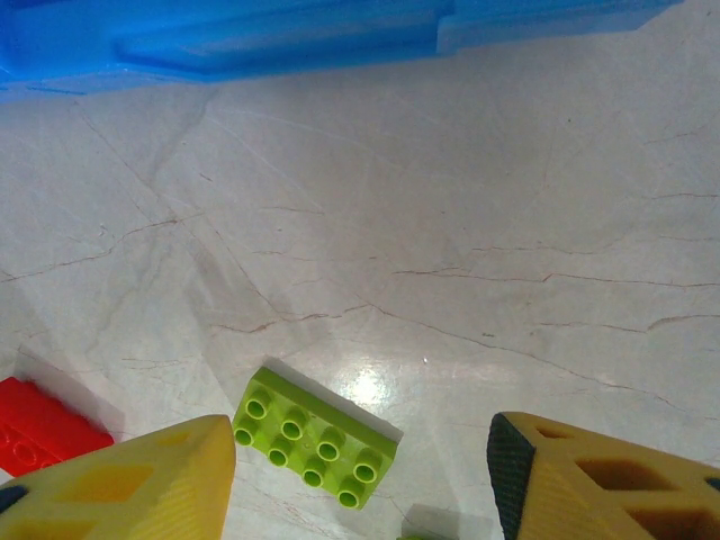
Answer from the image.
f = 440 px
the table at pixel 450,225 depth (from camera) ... 14.5 cm
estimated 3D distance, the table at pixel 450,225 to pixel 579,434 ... 8.1 cm
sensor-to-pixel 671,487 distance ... 6.1 cm
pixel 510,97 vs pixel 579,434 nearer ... pixel 579,434
